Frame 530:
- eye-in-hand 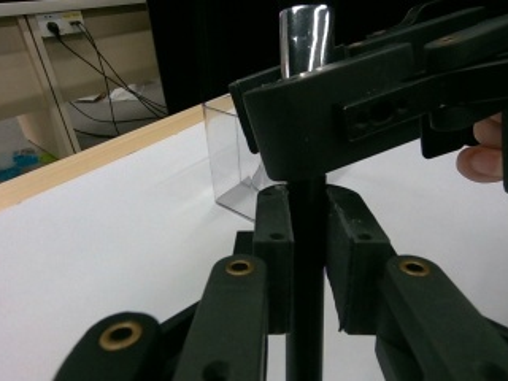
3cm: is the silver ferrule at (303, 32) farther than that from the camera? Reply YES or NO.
YES
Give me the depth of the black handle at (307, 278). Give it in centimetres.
9.1cm
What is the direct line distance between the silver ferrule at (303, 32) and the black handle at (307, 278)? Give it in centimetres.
6.1cm
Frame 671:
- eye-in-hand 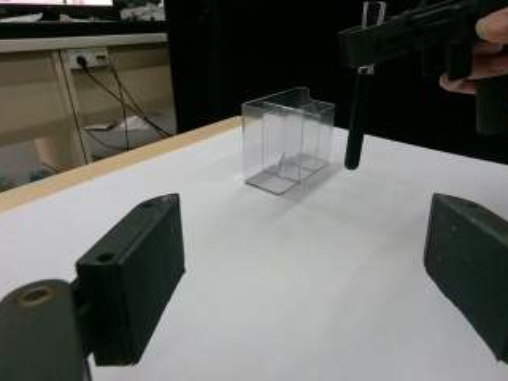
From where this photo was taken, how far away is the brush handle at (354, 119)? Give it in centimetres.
26.0cm
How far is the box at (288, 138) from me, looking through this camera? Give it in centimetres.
38.6cm
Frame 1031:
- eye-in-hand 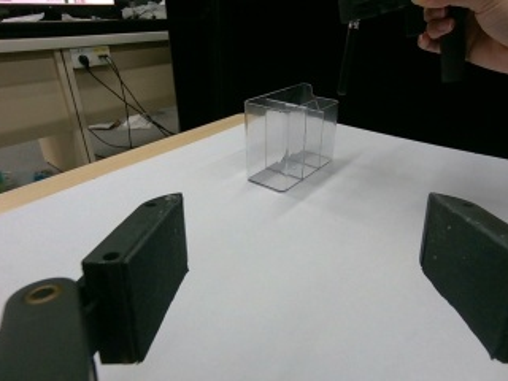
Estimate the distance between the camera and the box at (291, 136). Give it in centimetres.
38.4cm
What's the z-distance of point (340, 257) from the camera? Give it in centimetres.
30.4cm
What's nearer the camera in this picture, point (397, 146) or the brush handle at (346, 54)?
the brush handle at (346, 54)
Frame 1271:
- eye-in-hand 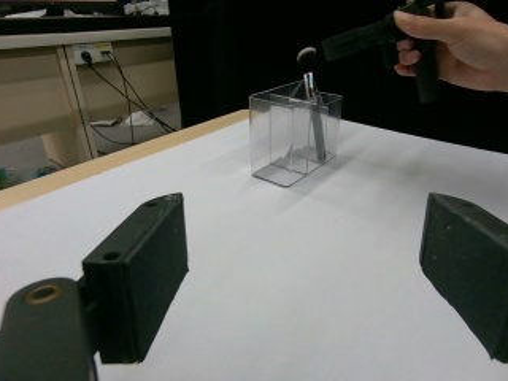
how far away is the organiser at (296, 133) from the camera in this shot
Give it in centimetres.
38.6cm
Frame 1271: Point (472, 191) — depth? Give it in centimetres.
39.6cm
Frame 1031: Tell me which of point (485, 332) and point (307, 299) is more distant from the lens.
point (307, 299)
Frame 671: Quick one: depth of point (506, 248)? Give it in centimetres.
6.9cm
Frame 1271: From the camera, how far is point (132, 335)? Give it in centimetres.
7.0cm
